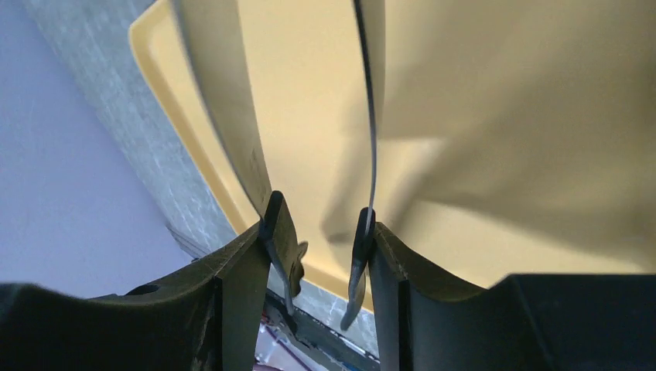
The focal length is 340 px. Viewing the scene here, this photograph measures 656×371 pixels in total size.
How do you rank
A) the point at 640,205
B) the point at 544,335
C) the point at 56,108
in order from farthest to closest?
the point at 56,108 → the point at 640,205 → the point at 544,335

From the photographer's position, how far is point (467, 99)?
0.113 m

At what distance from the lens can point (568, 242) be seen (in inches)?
4.64

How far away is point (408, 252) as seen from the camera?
0.103 metres

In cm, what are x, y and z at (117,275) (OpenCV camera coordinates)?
(-41.6, 17.6, 64.0)

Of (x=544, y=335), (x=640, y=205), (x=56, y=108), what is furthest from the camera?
(x=56, y=108)

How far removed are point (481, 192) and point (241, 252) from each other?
0.302 ft

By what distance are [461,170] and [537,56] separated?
50mm

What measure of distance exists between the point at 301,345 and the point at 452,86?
0.431 meters

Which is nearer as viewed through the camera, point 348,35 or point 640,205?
point 640,205

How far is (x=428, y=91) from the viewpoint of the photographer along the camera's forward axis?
4.78 inches

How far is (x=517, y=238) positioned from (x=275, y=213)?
9.6 cm

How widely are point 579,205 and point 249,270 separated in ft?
0.359

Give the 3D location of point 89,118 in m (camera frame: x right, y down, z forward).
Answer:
(-0.412, -0.110, 0.559)

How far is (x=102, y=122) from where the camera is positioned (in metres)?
0.564

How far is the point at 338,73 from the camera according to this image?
0.478ft

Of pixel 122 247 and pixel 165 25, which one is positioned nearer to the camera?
pixel 165 25

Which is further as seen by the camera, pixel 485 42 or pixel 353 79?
pixel 353 79

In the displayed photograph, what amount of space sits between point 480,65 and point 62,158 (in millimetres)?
662

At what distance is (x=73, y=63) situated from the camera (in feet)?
1.517

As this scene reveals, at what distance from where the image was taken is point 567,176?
10.5 centimetres

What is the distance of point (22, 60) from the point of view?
19.55 inches

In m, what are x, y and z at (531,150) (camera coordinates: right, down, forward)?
(0.064, -0.011, 0.108)
